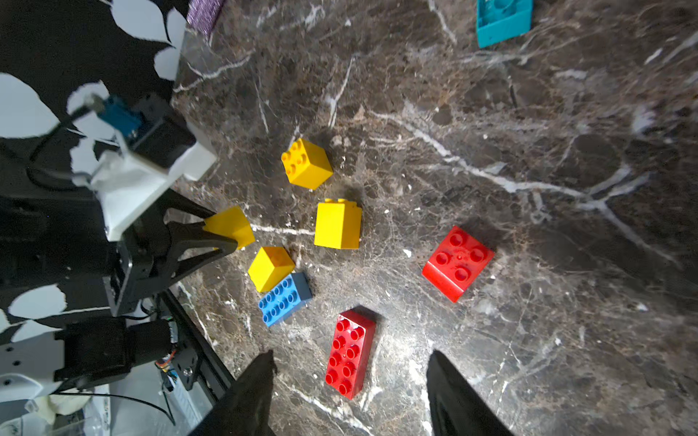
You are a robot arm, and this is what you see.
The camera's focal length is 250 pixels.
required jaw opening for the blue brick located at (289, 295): 3.5 centimeters.
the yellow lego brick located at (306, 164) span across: 4.7 centimeters.
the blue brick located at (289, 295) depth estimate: 26.5 centimeters.
